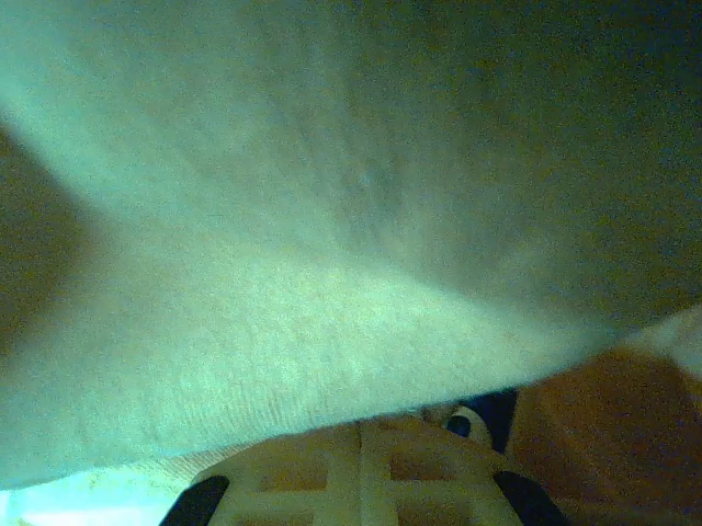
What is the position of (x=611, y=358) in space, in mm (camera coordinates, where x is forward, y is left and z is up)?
(137, -83, -31)

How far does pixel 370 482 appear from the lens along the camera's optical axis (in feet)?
0.200

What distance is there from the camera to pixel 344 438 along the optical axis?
75 millimetres

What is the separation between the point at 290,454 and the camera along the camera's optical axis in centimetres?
7.1

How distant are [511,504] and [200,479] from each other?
44mm

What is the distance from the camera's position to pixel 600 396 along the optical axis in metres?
0.133

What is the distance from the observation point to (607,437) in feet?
0.413

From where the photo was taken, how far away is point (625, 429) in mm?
127

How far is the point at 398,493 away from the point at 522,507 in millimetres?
16

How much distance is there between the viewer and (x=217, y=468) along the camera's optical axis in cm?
6.6

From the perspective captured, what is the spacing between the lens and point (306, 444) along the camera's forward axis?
73mm

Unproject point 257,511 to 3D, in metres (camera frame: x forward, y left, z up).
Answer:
(0.058, 0.013, -0.034)

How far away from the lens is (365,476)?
2.47 inches

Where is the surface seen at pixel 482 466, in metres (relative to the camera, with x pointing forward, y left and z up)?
(0.065, -0.019, -0.031)
